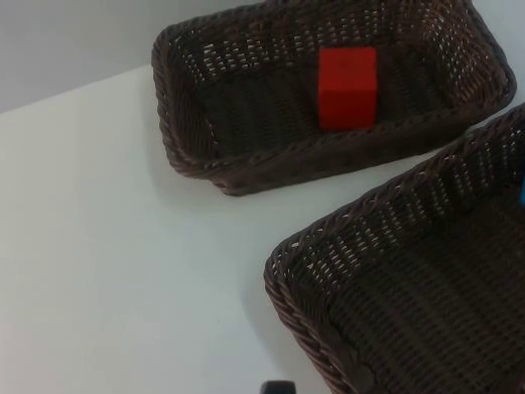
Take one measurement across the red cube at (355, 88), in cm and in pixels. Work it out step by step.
Actual size: about 5.0 cm
Edge pixels: (317, 88), (377, 88)
Size in pixels = 377 - 317 = 60 px
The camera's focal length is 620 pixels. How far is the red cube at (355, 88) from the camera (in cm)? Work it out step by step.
Depth = focal length * actual size / size in pixels = 620 * 5.0 / 60 = 51.7 cm
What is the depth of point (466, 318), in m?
0.462
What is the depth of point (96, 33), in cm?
62.0
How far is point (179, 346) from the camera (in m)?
0.489
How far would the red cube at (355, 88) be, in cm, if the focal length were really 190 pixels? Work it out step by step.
Depth = focal length * actual size / size in pixels = 190 * 5.0 / 60 = 15.8 cm
